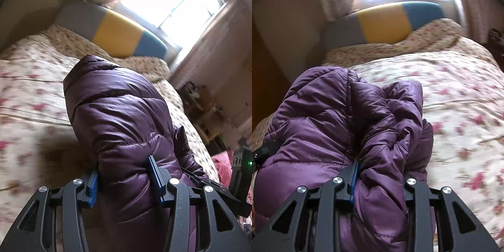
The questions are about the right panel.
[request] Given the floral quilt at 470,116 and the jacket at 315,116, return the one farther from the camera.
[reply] the floral quilt
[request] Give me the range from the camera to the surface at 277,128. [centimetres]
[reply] 10.9 cm
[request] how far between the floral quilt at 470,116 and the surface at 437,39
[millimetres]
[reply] 915 mm
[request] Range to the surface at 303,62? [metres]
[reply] 1.142 m
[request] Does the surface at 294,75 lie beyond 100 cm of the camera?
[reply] yes
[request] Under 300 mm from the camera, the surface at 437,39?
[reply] no
